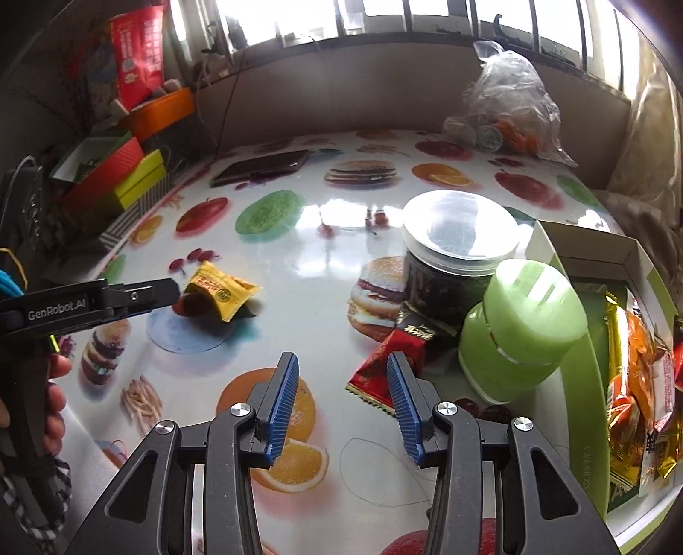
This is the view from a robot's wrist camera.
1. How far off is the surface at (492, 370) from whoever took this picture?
about 97mm
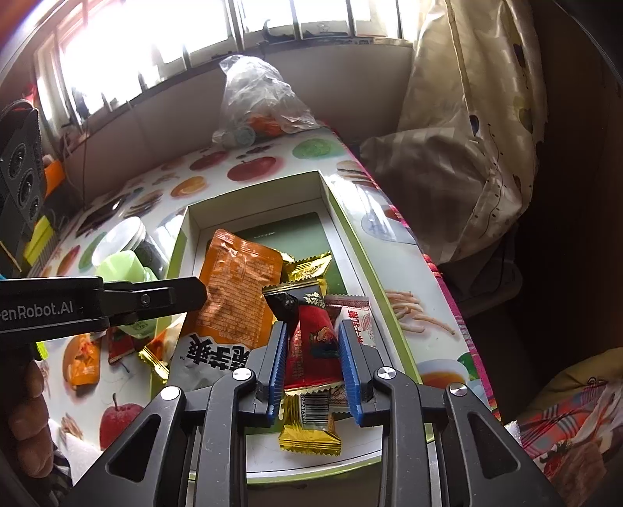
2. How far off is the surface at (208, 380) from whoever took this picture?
about 103mm
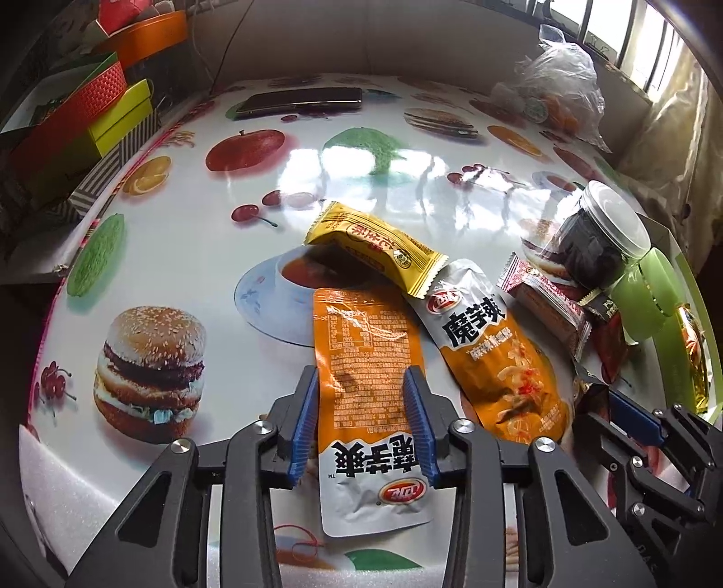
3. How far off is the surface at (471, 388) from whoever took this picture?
about 125mm
